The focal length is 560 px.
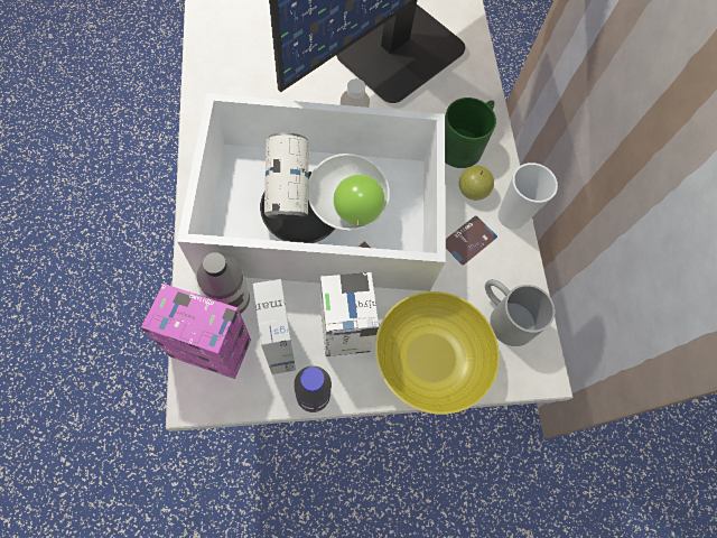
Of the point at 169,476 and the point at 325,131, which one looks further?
the point at 169,476

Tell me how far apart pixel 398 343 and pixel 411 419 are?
0.685 m

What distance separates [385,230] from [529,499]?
0.898 meters

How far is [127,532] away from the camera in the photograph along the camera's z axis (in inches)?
52.49

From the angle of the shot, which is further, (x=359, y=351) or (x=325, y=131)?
(x=325, y=131)

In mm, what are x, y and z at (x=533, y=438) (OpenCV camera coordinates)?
(465, 450, 1481)

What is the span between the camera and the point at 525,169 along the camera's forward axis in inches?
35.06

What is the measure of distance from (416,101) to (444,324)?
1.448 feet

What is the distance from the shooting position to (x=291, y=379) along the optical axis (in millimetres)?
838

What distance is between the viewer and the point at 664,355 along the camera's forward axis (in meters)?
0.958

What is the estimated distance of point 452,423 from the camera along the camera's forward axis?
1483 millimetres

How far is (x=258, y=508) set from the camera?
1.373 meters

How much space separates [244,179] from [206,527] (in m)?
0.885

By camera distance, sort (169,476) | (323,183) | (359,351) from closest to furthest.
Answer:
1. (359,351)
2. (323,183)
3. (169,476)

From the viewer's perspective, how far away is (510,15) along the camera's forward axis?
6.794 feet

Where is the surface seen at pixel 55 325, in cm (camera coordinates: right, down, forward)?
(-82.1, 15.3, 151.3)

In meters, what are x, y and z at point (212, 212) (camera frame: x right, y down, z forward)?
(-0.243, -0.094, 0.929)

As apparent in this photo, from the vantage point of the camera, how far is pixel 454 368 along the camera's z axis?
0.857 metres

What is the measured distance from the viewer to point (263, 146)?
0.985 m

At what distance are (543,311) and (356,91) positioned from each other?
0.458 m

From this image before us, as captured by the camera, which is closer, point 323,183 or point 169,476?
point 323,183

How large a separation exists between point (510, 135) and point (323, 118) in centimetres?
36.5

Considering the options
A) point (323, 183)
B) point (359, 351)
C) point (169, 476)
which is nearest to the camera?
point (359, 351)
